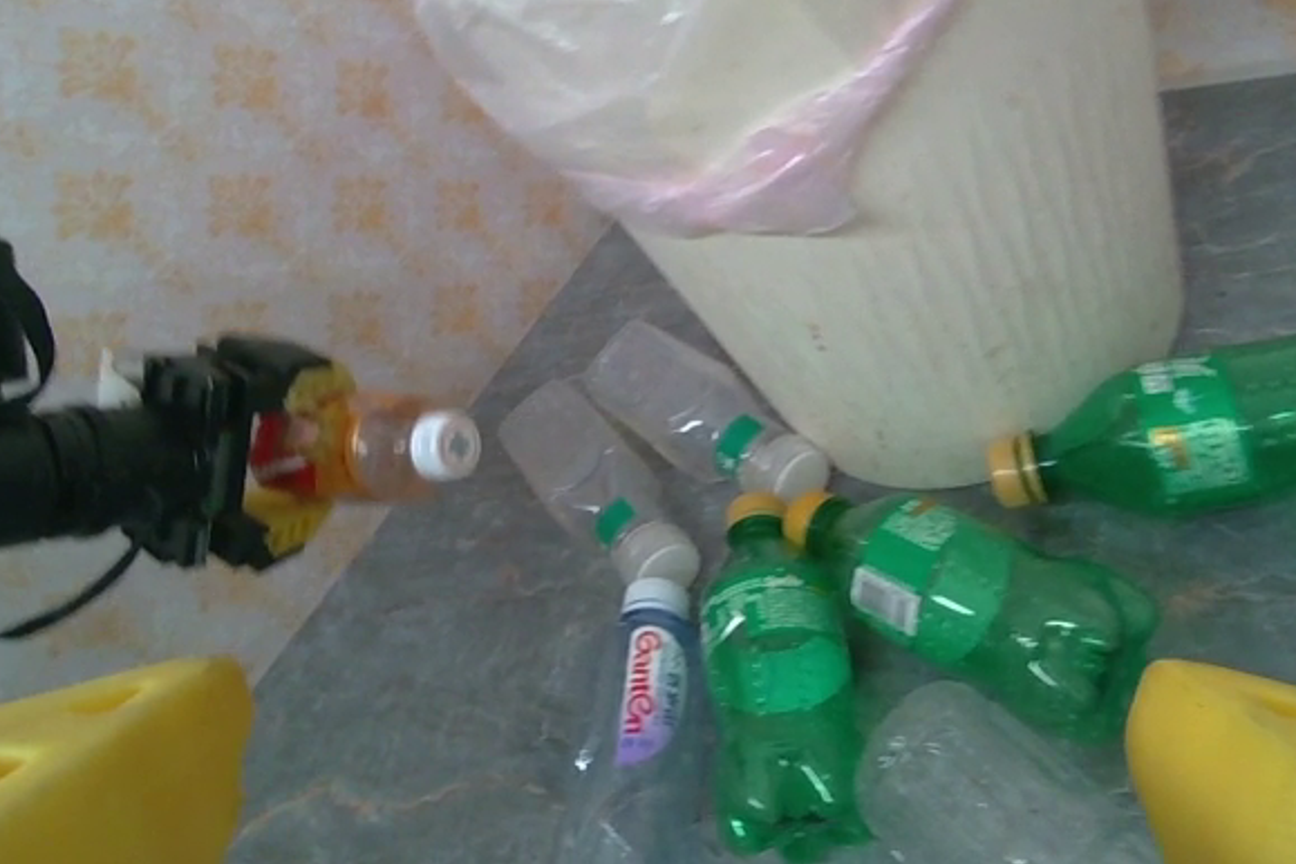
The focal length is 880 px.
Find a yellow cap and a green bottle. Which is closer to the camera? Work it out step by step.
Yellow cap: pixel (1017, 480), depth ≈ 36.5 cm
Green bottle: pixel (1245, 424), depth ≈ 31.2 cm
Depths: 31.2 < 36.5
Answer: green bottle
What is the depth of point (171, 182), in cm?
61.8
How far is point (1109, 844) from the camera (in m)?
0.258
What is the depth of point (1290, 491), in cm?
32.6
